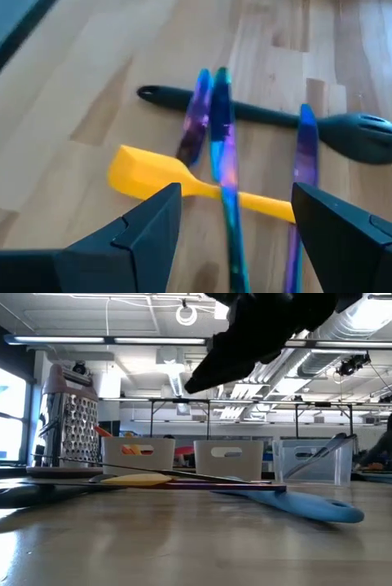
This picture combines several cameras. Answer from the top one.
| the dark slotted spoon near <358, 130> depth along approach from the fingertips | 14.1 cm |
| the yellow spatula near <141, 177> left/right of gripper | left |
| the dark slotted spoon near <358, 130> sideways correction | right by 12.3 cm |
